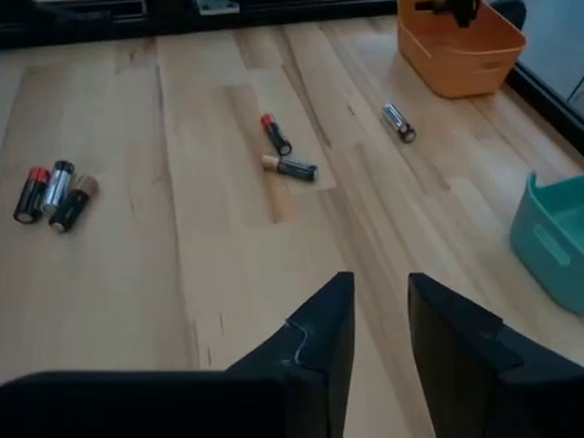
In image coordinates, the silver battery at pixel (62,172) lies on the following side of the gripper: left.
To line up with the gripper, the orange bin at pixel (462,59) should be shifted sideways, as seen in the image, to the left.
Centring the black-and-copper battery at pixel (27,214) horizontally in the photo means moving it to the right.
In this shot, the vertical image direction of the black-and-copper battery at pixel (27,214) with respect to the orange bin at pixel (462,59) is down.
